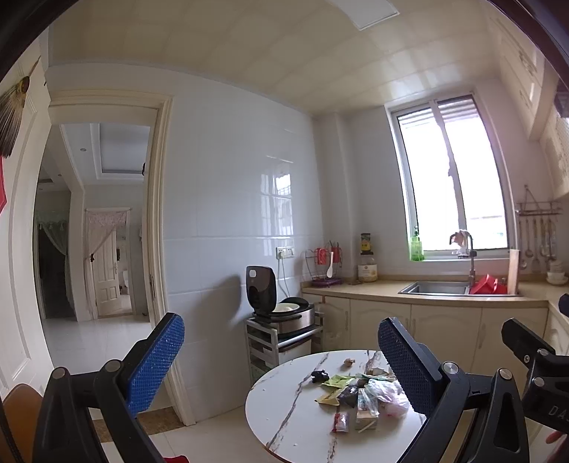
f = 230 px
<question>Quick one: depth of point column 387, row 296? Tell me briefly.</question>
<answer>Approximately 1.25 m.</answer>
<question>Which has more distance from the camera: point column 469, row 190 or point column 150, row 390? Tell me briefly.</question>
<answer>point column 469, row 190</answer>
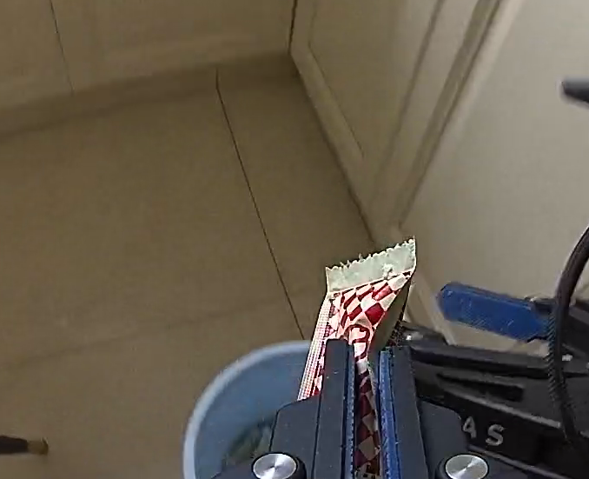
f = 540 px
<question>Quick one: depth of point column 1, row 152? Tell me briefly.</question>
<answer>Approximately 0.96 m.</answer>
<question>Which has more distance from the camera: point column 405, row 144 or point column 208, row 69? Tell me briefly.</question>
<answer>point column 208, row 69</answer>
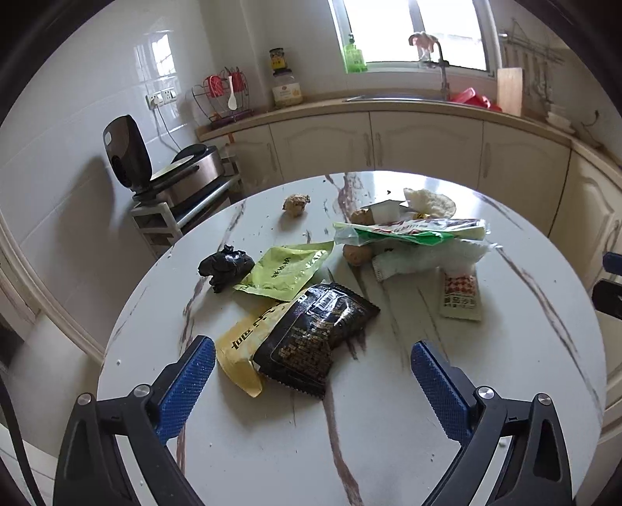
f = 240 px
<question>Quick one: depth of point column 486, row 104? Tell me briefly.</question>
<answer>Approximately 0.63 m.</answer>
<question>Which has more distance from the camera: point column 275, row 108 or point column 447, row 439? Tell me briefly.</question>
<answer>point column 275, row 108</answer>
